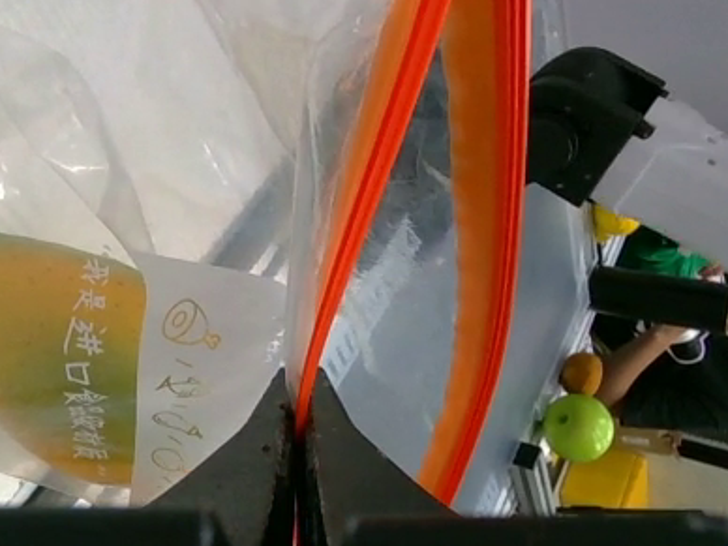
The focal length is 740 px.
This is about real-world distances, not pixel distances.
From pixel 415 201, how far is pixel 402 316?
8.7 centimetres

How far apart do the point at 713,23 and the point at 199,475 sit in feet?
2.438

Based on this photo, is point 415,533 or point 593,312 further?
point 593,312

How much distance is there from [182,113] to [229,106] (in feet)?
0.103

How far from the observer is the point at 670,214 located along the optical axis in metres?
0.428

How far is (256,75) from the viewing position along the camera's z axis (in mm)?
395

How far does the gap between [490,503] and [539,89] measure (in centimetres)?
51.9

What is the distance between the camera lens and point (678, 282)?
971 mm

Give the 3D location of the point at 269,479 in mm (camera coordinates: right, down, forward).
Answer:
(-12, 25, 89)

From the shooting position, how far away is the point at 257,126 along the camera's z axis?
1.308 feet

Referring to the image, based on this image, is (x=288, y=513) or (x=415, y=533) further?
(x=288, y=513)

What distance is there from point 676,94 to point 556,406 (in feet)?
1.254

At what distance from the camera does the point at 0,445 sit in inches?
10.31

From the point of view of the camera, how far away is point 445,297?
0.613 meters

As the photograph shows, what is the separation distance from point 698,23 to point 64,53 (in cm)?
61.1

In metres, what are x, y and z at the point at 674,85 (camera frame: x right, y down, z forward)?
(0.307, -0.186, 0.755)

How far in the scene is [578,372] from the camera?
3.096 ft

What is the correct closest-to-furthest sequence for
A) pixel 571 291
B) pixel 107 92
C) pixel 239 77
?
pixel 107 92 → pixel 239 77 → pixel 571 291

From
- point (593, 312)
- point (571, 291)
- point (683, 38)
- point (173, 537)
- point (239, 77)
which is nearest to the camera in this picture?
point (173, 537)

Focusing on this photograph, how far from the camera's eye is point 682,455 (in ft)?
14.777

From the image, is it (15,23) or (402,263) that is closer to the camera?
(15,23)

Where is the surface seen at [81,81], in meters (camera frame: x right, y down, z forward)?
(-0.121, -0.082, 0.306)

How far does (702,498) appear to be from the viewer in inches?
174.93
